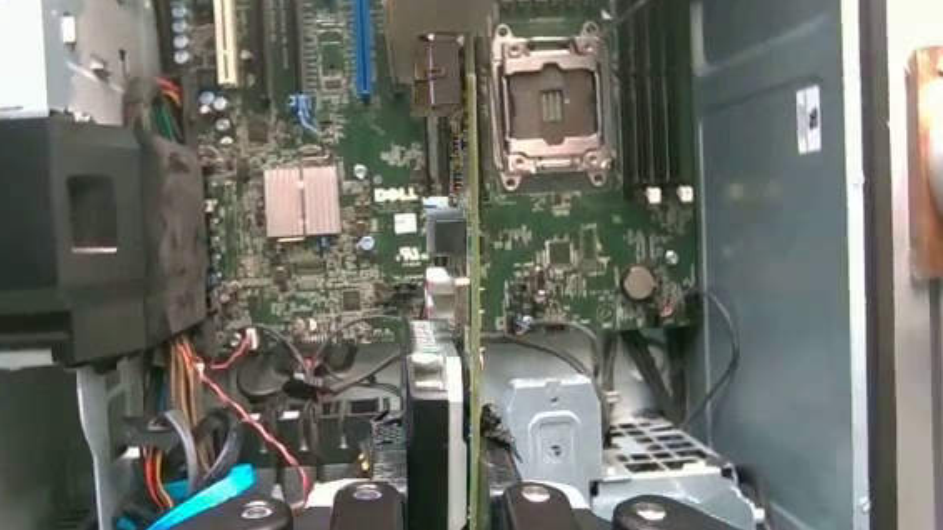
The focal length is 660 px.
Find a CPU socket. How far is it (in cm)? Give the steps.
Pixel: (552, 79)
Opposite edges: (550, 38), (552, 173)
Apparent size = sqrt((552 - 550)**2 + (173 - 38)**2) = 135 px
Physical size ~ 8.4 cm
Distance = focal length * physical size / apparent size = 660 * 8.4 / 135 = 41.1 cm
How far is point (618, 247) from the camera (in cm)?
41.7
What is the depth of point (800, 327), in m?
0.32
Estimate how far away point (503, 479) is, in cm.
12.2
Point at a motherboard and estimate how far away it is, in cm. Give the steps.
Pixel: (337, 199)
Opposite edges: (198, 117), (685, 96)
Apparent size = sqrt((685 - 198)**2 + (117 - 96)**2) = 487 px
Physical size ~ 30.3 cm
Distance = focal length * physical size / apparent size = 660 * 30.3 / 487 = 41.1 cm
